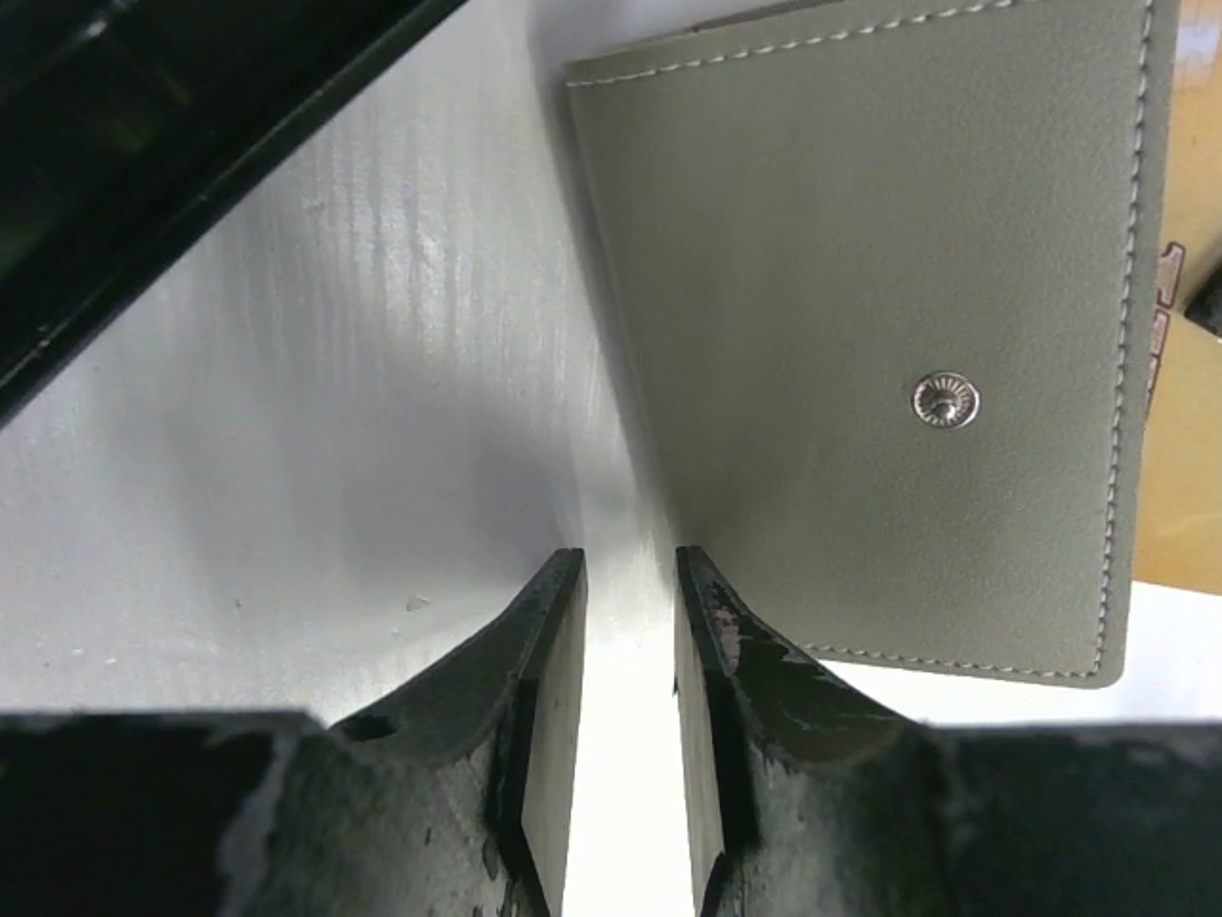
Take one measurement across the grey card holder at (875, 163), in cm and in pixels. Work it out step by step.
Actual size ≈ 7.4 cm
Edge pixels: (618, 303), (1146, 345)
Size in the image = √((1146 − 618)² + (345 − 303)²) = 530 px
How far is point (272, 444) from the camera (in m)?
0.12
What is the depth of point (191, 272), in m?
0.10
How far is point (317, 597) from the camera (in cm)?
12.8
